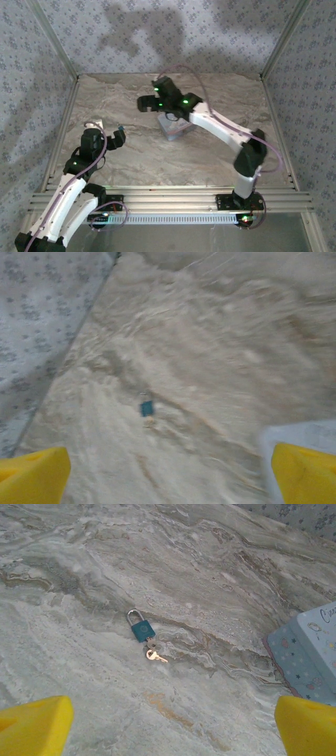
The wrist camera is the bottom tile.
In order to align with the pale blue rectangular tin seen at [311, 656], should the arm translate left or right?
Hmm, right.

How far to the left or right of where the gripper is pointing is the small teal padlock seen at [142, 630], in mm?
Around 42 mm left.

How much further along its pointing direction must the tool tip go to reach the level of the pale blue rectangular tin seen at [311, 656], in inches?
The pale blue rectangular tin seen at [311, 656] is 6.3 in ahead.

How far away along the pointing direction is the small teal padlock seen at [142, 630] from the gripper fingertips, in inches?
7.1 in forward.

